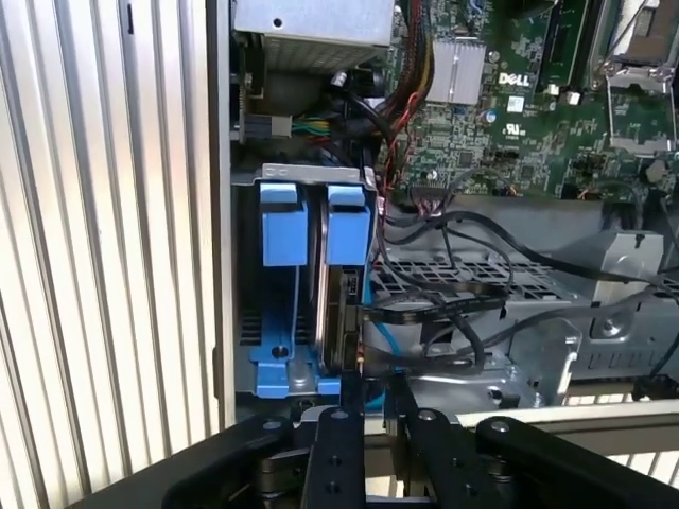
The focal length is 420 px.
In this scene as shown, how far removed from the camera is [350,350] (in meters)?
0.223

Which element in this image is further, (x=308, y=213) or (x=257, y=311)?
(x=257, y=311)

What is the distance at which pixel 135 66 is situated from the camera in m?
0.296

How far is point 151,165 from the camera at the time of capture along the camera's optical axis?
318mm

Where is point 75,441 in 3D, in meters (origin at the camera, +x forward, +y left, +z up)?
(0.374, 0.237, -0.164)

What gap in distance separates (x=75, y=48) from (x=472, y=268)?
0.338 meters

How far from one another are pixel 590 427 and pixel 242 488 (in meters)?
0.246

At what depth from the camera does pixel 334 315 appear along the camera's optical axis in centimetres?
21.9

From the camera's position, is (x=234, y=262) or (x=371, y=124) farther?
(x=371, y=124)

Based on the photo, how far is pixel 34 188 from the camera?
0.303m

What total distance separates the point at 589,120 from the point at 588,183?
54 mm

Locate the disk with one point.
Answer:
(342, 308)

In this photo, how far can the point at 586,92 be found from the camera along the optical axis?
0.331m

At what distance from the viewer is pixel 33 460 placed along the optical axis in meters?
0.372

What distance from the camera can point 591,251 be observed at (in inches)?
12.21

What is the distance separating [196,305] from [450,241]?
229mm

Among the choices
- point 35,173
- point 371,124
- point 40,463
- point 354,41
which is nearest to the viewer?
point 354,41

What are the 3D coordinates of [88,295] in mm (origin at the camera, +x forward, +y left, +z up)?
(335, 201, -28)
